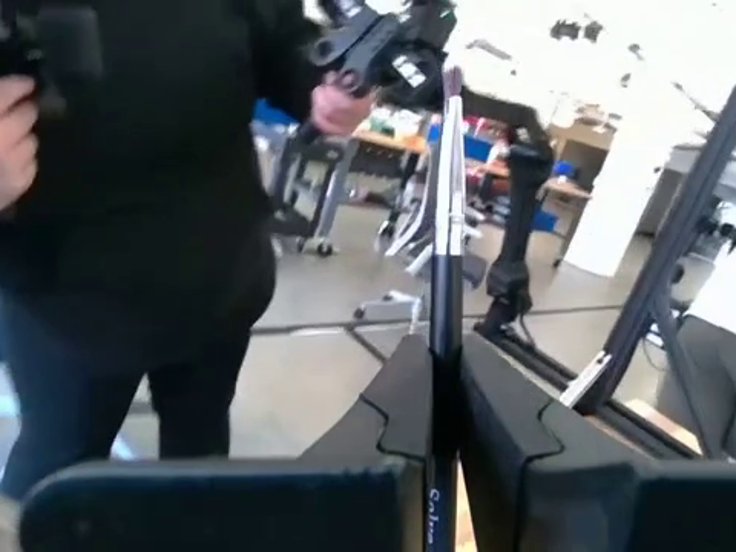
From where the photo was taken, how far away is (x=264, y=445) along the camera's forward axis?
175.6 centimetres

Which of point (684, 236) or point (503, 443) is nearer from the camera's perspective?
point (503, 443)

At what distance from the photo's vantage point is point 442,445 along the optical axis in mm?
93

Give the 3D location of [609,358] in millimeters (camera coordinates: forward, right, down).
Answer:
(813, 407, 138)

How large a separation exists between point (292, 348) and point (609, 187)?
14.087 ft

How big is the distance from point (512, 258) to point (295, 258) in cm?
275.9

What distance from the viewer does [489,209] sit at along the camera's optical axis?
5.144m

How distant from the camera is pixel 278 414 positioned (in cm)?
194.1

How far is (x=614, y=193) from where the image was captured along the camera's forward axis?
5.210 meters

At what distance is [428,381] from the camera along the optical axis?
8.2 centimetres

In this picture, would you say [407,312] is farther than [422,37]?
Yes

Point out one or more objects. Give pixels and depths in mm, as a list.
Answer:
- thin dark-handled brush [443,292]: 97 mm

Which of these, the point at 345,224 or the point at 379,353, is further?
the point at 345,224

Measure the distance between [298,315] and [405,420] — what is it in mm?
2726

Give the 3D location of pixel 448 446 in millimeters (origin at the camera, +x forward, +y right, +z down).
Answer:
(94, 15, 32)

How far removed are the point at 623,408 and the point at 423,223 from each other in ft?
6.449

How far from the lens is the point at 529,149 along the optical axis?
863mm

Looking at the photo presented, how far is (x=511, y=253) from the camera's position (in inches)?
37.05
